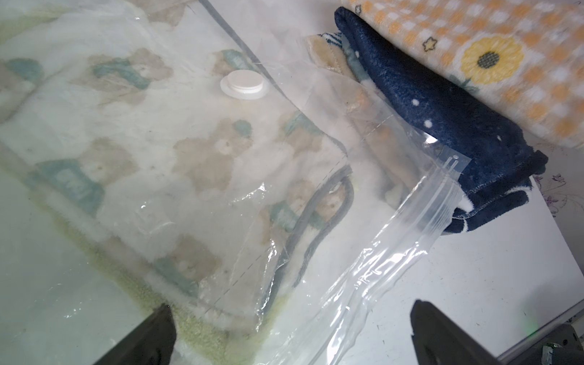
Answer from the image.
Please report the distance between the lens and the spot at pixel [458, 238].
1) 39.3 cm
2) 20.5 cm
1
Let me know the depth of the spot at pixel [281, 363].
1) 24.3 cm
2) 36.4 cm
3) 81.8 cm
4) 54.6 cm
1
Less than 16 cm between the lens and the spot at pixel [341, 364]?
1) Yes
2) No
2
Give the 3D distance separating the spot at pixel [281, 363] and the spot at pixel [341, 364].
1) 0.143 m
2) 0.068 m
2
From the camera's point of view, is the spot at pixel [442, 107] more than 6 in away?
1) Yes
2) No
1
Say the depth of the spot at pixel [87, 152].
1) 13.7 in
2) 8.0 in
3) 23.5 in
2
